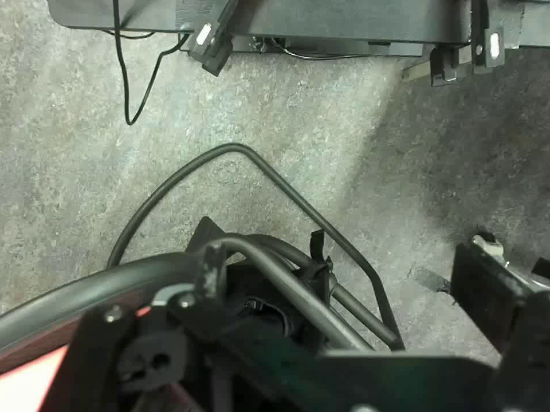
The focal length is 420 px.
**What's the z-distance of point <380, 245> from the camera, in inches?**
49.8

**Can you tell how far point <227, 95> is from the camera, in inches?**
46.6

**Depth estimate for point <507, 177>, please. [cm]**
120.5

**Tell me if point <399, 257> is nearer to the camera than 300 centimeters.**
yep

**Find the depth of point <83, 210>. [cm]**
126.2

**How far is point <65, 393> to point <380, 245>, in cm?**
123.8

